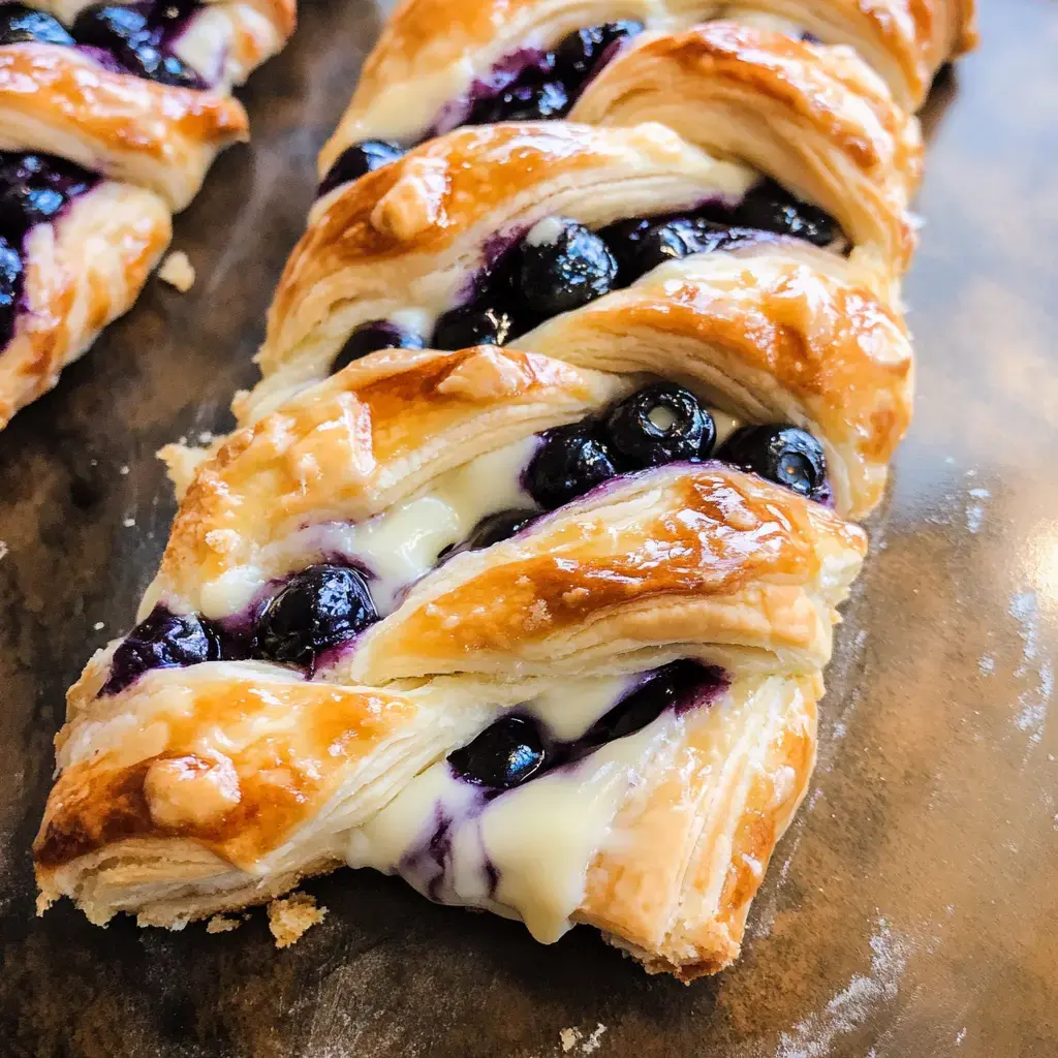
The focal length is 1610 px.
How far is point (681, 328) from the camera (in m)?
0.208
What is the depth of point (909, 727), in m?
0.230
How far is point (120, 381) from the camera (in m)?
0.262
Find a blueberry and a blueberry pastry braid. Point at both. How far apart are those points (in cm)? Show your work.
Blueberry: at (650, 702), depth ~ 19.7 cm
Blueberry pastry braid: at (467, 657), depth ~ 19.1 cm
Difference across the image ~ 2.3 cm
Depth difference = 19.7 - 19.1 = 0.6 cm
Total distance = sqrt(difference across the image**2 + depth difference**2) = sqrt(2.3**2 + 0.6**2) = 2.4 cm
